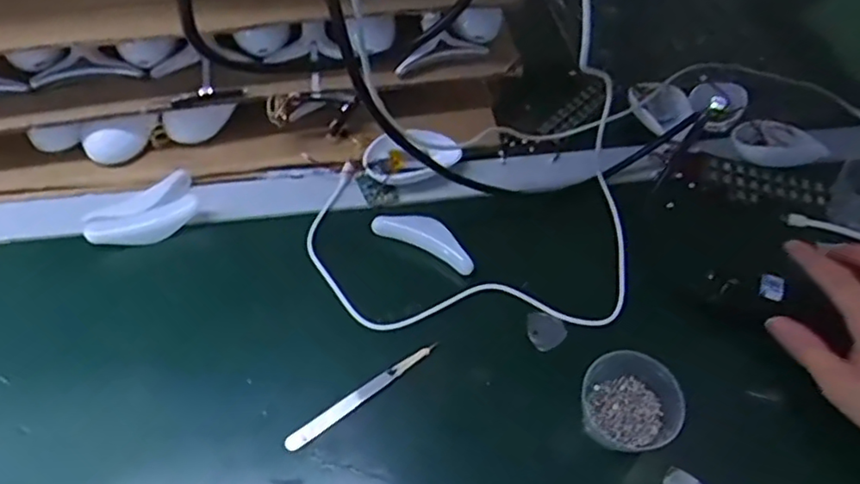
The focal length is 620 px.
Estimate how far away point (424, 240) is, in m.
0.49
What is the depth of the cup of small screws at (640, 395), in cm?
42.8
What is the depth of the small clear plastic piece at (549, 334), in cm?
48.3
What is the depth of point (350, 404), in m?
0.44
